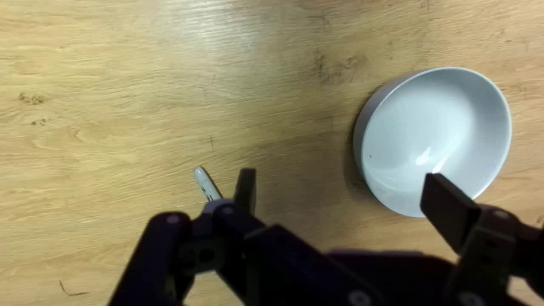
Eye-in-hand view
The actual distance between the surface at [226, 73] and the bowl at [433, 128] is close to 28.2cm.
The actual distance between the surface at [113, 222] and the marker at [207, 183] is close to 13.7cm.
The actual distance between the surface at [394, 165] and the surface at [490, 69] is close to 17.3cm.
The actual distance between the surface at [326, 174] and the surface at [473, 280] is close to 35.2cm.
